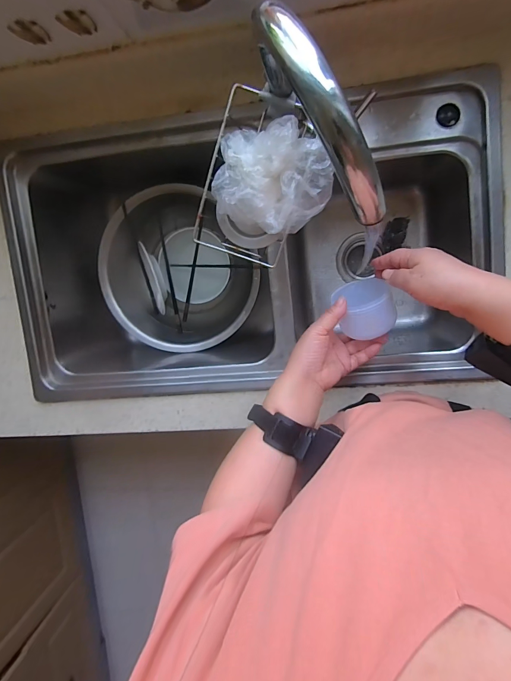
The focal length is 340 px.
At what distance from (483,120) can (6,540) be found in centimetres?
170.7

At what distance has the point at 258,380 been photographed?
54.9cm

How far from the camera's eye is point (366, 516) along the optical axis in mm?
252

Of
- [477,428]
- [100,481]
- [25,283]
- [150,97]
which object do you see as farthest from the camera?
[100,481]

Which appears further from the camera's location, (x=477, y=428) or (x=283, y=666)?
(x=477, y=428)

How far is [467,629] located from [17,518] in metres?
1.526

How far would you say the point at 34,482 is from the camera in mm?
1373

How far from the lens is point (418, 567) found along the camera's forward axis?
0.697 ft

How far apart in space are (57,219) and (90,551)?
5.043 ft

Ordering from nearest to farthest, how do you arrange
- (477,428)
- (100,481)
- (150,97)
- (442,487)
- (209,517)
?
(442,487)
(477,428)
(209,517)
(150,97)
(100,481)

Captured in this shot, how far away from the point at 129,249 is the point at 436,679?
27.69 inches

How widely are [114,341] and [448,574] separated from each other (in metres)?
0.686

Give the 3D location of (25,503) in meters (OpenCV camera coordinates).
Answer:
(-0.801, 0.557, 1.345)

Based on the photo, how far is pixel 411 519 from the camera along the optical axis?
23.7cm

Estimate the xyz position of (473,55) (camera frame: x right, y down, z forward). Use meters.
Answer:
(0.290, -0.381, 0.381)

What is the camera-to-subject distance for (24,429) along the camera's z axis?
65.4cm

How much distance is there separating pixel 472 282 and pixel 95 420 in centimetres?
60.3

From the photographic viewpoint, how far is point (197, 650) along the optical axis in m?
0.236

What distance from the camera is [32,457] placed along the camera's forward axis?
1.359 m

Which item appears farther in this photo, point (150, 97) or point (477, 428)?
point (150, 97)

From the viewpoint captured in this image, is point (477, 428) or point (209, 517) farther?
point (209, 517)

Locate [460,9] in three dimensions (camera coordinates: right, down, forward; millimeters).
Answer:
(244, -395, 336)

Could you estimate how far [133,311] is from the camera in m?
0.719
